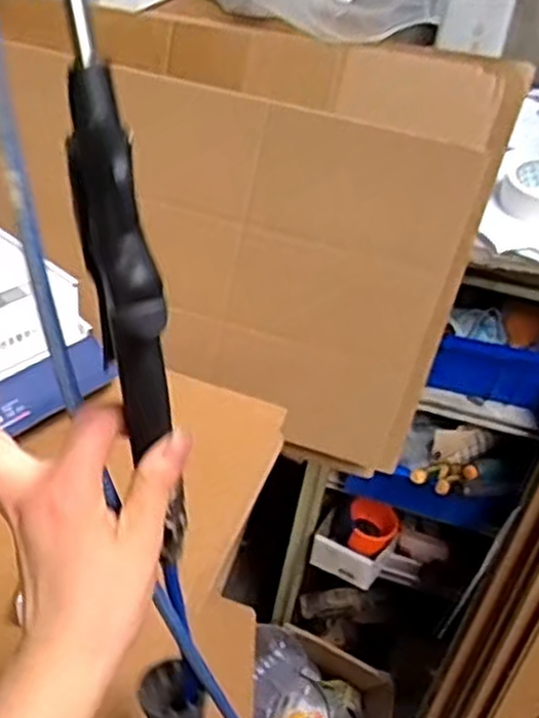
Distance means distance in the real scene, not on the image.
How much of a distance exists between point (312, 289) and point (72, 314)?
247 millimetres

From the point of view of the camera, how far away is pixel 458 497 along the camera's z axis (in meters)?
1.012

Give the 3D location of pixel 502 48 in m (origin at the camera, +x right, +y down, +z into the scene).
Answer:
(0.287, -0.378, 1.165)

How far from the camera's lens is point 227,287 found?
0.858 metres

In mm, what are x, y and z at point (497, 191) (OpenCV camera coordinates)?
(240, -169, 953)

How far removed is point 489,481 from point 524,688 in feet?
0.909

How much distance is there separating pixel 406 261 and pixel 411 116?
13.8cm

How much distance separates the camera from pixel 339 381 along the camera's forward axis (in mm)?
874

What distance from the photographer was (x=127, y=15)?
83.6 cm

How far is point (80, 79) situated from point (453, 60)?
1.977 ft

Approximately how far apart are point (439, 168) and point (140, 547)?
54.3cm

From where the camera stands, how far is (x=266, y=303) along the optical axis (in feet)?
2.829

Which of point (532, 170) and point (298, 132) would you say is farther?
point (532, 170)

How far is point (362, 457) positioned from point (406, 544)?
464 mm

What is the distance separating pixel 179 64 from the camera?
0.831 m

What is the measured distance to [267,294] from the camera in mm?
859

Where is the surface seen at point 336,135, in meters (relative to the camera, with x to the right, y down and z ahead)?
(0.054, -0.191, 0.783)

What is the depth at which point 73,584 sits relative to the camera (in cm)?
30.6

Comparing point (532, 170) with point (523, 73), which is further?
point (532, 170)

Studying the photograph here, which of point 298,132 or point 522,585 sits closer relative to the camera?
point 298,132

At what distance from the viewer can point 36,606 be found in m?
0.312
